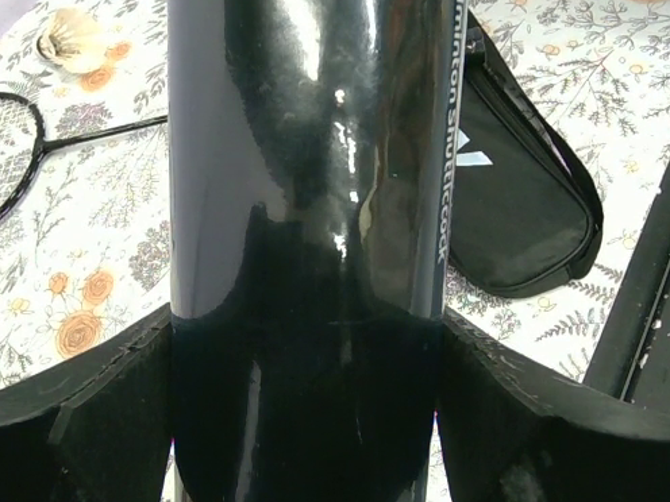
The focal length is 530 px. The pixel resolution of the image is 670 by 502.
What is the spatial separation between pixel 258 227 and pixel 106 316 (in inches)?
14.04

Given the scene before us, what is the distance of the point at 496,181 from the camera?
1.252ft

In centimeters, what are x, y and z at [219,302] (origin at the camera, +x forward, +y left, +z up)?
(10.2, 2.3, -1.0)

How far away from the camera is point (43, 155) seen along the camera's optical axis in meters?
0.501

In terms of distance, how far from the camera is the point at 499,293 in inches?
13.85

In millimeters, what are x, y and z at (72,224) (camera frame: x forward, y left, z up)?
(456, 233, 23)

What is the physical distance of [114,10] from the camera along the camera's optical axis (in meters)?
0.593

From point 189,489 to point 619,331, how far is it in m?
0.309

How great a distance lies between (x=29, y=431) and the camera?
6.6cm

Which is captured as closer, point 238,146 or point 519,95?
point 238,146

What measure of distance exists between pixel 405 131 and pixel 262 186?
0.028m

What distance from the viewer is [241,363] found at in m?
0.102

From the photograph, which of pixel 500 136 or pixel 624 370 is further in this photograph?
pixel 500 136

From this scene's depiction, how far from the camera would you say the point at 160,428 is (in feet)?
0.411

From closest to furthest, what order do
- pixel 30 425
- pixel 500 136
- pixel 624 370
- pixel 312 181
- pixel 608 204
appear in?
pixel 30 425 < pixel 312 181 < pixel 624 370 < pixel 608 204 < pixel 500 136

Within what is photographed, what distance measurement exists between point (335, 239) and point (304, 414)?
3.5cm

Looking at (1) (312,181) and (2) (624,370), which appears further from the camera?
(2) (624,370)

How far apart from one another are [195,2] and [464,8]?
0.052m

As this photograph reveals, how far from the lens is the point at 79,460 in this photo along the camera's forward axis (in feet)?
0.264

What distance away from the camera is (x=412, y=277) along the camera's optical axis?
10.5cm

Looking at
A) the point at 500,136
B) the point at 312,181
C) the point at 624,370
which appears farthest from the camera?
the point at 500,136

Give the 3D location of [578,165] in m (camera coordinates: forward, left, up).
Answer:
(0.374, -0.171, 0.060)

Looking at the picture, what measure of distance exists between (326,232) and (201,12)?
0.046 meters
